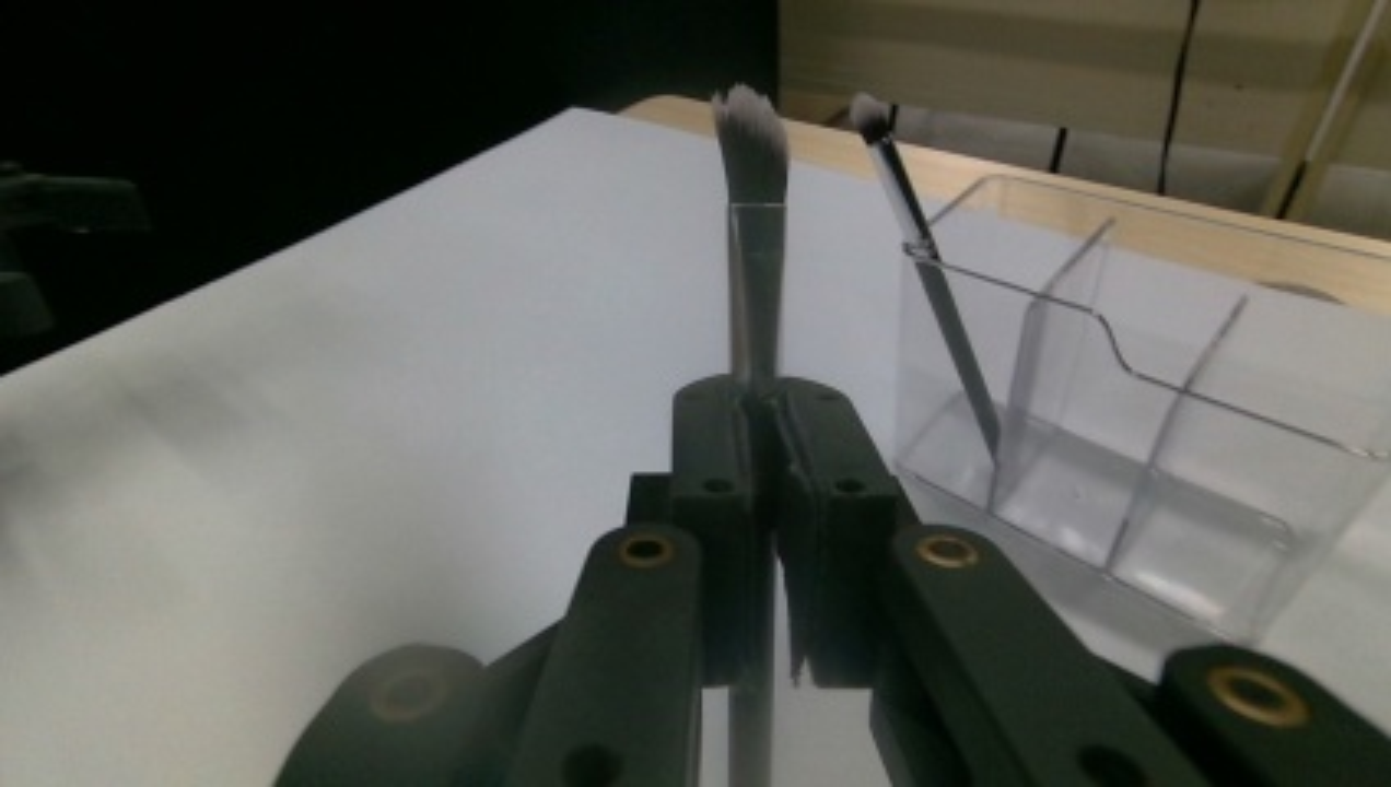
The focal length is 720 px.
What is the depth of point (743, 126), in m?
0.084
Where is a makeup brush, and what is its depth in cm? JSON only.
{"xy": [867, 109], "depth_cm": 19.5}
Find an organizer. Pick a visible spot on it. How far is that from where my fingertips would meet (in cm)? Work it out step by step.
Where the fingertips would meet: pixel (750, 433), depth ≈ 11.2 cm
Organizer: pixel (1215, 506), depth ≈ 19.3 cm
Forward = object depth − fingertip depth = 19.3 − 11.2 = 8.1 cm
Right of the fingertips ≈ 13.4 cm
Down from the fingertips ≈ 2.5 cm
Total distance = √(forward² + right² + down²) = √(8.1² + 13.4² + 2.5²) = 15.9 cm
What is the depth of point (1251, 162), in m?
1.365
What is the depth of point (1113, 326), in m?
0.244
